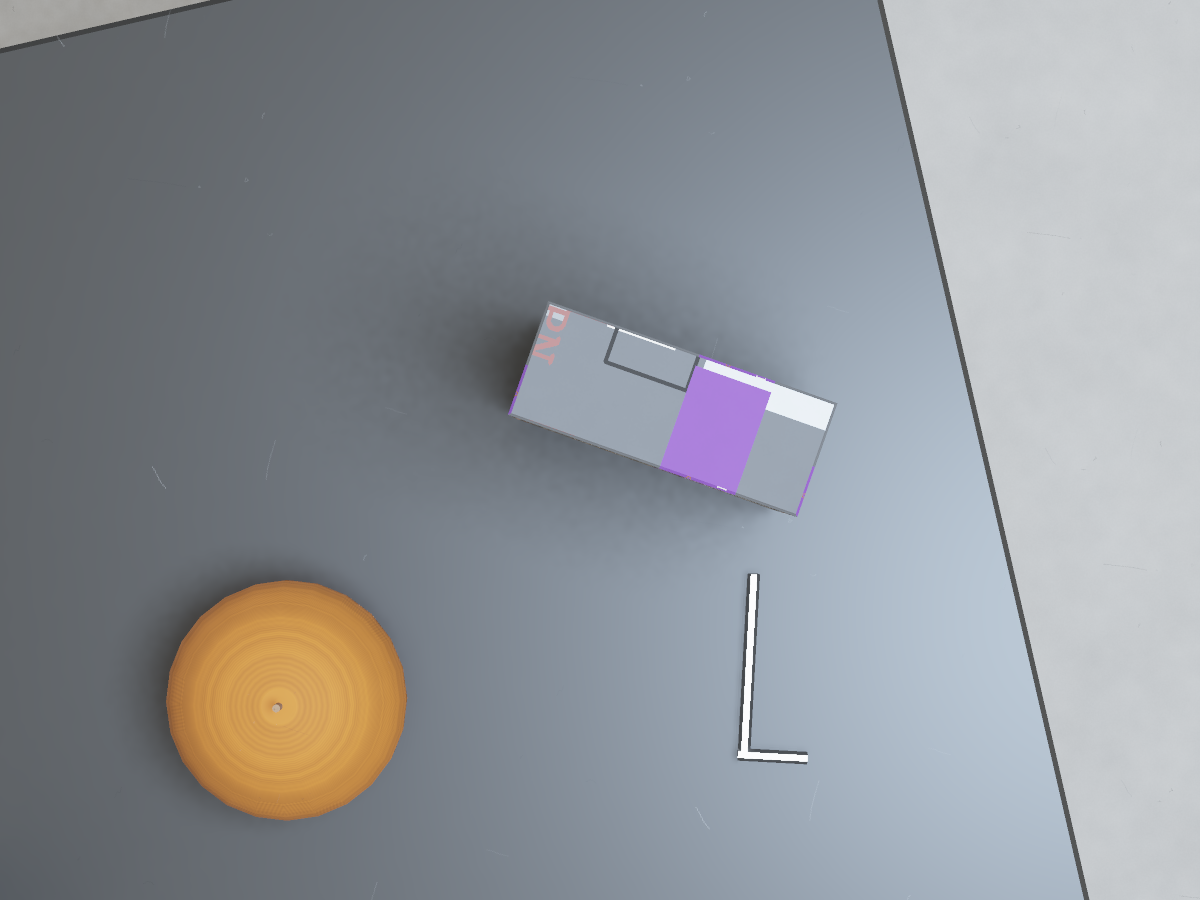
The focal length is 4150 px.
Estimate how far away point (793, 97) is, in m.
1.404
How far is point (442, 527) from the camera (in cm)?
140.3
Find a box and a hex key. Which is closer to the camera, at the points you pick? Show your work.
Box: pixel (672, 409), depth ~ 123.7 cm
Hex key: pixel (749, 688), depth ~ 140.0 cm
Depths: 123.7 < 140.0
Closer: box
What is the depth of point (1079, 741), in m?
2.113
